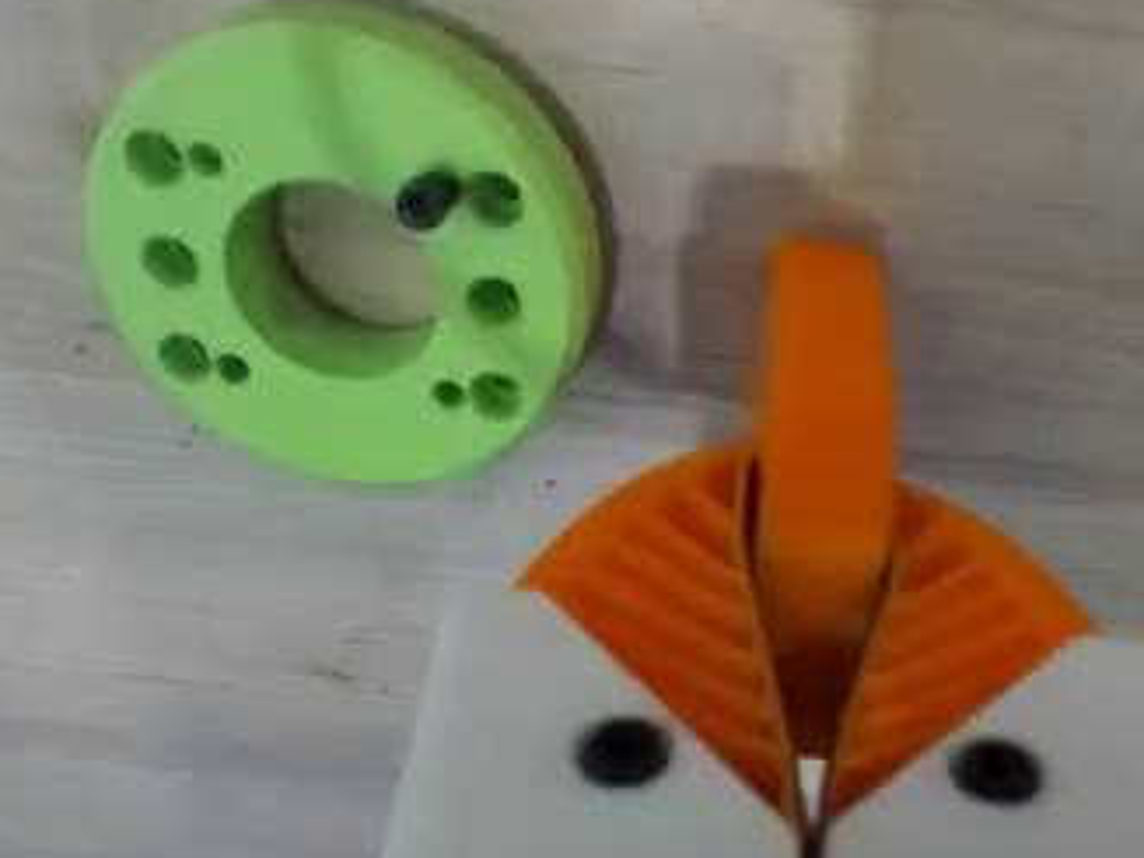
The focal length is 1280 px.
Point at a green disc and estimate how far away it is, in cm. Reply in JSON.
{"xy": [320, 92], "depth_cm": 20.5}
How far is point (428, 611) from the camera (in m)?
0.286
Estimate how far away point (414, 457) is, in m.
0.240
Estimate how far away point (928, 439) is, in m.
0.255
